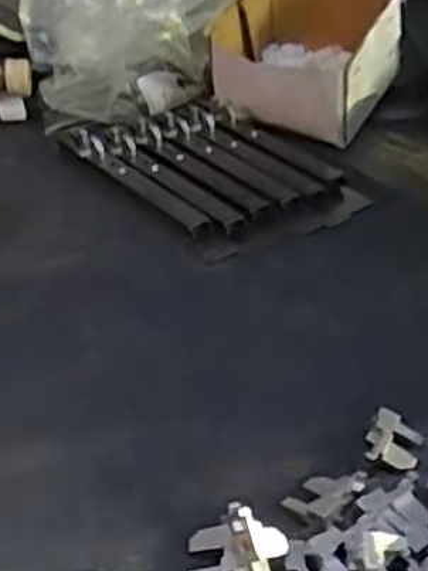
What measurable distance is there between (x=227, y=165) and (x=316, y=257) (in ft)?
0.434

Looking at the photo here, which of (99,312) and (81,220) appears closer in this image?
(99,312)

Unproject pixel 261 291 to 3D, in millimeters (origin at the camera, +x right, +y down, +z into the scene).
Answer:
(29, 4, 490)

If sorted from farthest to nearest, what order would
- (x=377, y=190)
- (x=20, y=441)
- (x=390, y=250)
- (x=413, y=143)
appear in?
(x=413, y=143), (x=377, y=190), (x=390, y=250), (x=20, y=441)

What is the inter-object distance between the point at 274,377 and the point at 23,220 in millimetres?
243

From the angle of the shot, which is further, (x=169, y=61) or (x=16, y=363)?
(x=169, y=61)

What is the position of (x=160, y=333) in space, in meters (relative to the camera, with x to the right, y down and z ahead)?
(-0.030, 0.028, 0.462)

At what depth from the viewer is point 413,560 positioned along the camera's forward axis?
34.3cm

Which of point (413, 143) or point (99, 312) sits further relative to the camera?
point (413, 143)

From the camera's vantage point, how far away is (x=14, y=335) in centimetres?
46.9

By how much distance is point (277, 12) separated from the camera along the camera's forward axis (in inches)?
30.46

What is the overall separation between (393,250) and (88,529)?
289 mm

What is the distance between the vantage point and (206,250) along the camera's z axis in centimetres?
55.2

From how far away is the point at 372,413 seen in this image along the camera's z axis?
42.5 cm

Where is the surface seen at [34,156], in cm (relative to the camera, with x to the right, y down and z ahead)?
(-14.4, -10.3, 65.7)

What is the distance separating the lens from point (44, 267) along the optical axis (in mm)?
535

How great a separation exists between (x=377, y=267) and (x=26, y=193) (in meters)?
0.267

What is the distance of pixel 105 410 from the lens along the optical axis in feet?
1.383

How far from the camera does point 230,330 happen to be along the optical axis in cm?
46.0

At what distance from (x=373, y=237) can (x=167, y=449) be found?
0.240 metres

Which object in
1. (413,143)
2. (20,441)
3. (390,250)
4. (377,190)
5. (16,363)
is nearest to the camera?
(20,441)

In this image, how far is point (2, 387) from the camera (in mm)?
431

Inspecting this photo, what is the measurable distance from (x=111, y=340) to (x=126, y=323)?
0.048 ft
